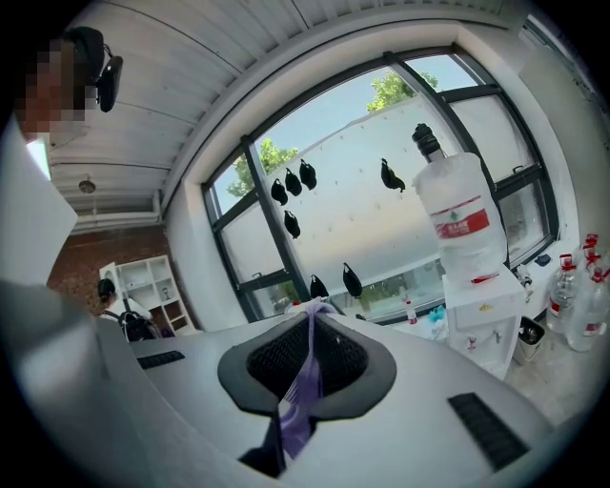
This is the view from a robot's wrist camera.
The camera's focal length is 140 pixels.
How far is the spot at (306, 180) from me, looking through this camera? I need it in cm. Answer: 115.0 centimetres.
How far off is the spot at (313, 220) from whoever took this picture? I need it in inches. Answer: 47.0 inches.
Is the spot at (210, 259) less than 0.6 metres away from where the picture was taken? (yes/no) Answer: No.
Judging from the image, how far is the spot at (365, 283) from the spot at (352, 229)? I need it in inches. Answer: 17.8 inches.
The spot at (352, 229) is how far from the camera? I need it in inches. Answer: 42.8 inches.
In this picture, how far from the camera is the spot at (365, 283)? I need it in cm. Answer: 111.0 centimetres.
